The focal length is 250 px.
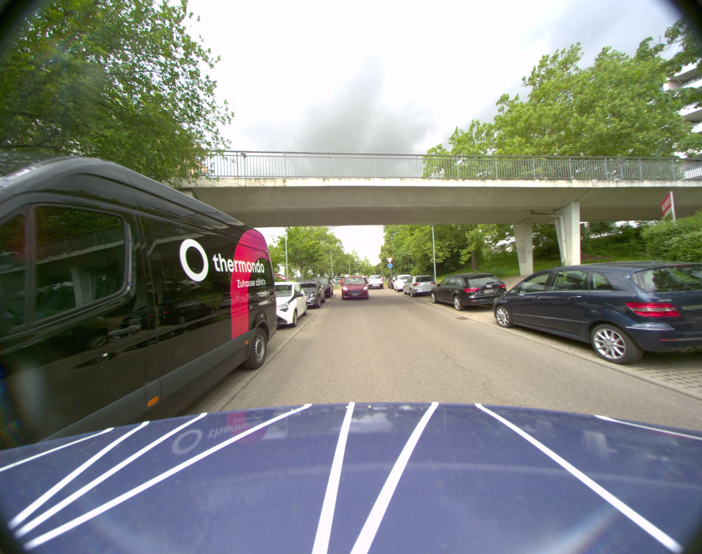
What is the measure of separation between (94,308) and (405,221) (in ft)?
48.2

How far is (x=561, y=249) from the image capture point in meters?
13.7

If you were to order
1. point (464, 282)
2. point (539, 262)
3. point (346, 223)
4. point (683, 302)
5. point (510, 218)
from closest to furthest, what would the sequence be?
point (683, 302)
point (464, 282)
point (346, 223)
point (510, 218)
point (539, 262)

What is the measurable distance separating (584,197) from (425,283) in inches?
361

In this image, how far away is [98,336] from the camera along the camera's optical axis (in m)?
1.60

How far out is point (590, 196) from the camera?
41.5ft

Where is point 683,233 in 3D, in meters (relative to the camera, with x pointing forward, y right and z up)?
(7.89, 10.62, 1.47)

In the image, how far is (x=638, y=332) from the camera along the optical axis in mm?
3591

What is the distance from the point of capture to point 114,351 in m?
1.73

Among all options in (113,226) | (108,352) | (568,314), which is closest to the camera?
(108,352)

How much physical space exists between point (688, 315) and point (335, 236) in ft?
252

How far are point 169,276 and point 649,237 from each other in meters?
14.0

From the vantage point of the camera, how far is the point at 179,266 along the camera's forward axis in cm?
251

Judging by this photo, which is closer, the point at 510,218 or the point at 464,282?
the point at 464,282

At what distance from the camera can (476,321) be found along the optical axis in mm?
8176

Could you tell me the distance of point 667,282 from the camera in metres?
4.19

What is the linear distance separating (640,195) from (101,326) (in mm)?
20861

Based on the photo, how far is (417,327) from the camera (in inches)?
307

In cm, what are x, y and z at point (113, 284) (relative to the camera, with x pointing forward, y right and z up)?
(178, -173, -4)

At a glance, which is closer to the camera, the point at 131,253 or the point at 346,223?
the point at 131,253

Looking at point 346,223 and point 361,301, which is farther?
point 361,301

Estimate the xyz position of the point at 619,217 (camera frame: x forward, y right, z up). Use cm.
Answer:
(1662, 1804, 422)

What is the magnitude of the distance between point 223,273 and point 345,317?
7422 millimetres
